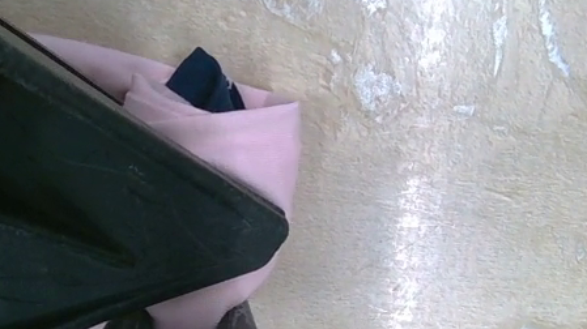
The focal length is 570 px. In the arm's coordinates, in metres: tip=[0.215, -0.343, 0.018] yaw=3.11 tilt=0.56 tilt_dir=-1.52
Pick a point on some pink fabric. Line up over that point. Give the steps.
Pink fabric: pixel (247, 140)
Where the gripper would land: (197, 286)
Error right in the picture ≈ 0.013 m
Error up in the picture ≈ 0.045 m
Picture right, in the arm's axes = (cos(yaw), sin(yaw)) = (cos(3.11), sin(3.11)) = (-1.000, 0.032)
Picture up, in the arm's axes = (-sin(yaw), cos(yaw)) = (-0.032, -1.000)
Move = error right * picture right + error up * picture up = 0.013 * (-1.000, 0.032) + 0.045 * (-0.032, -1.000) = (-0.014, -0.045) m
Target = tip + move = (0.215, -0.343) + (-0.014, -0.045) = (0.201, -0.388) m
Length of the move = sqrt((-0.014)^2 + (-0.045)^2) = 0.047 m
Lined up to begin with (within 0.02 m)? 0.047 >= 0.02, so no
